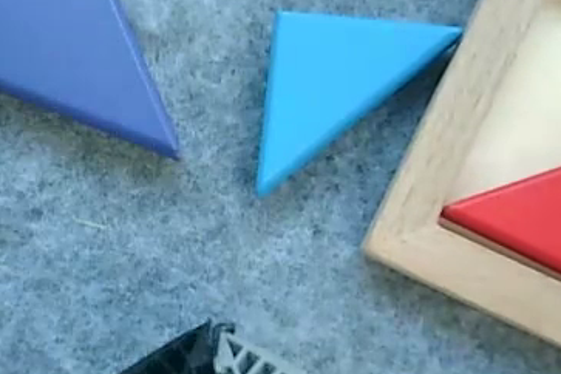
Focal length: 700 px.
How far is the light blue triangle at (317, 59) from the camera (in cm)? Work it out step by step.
Actual size ≈ 2.4 cm
Endpoints: (279, 12), (362, 114)
Size in pixels = √((362 - 279)² + (114 - 12)²) = 132 px
Distance from the camera = focal length · actual size / size in pixels = 700 · 2.4 / 132 = 12.7 cm
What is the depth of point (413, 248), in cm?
12.3
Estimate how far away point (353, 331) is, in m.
0.13
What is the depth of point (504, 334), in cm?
13.0
